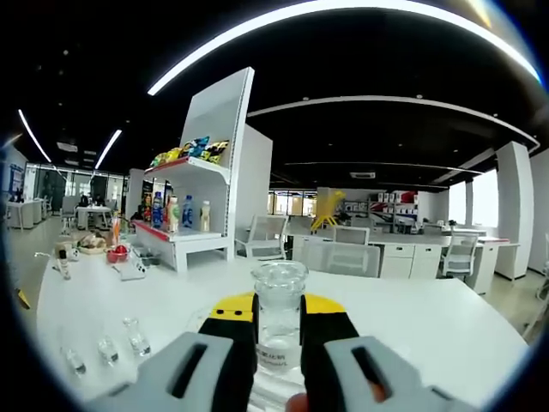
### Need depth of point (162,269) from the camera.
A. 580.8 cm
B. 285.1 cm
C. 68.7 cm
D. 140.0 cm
C.

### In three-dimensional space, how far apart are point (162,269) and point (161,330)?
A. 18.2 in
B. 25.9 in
A.

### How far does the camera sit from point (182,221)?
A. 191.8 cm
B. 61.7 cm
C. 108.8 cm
C.

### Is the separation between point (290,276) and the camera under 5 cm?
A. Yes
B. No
B.

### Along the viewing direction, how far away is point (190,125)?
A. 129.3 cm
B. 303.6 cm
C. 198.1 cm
A.

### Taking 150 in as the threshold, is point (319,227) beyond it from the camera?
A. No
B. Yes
A.

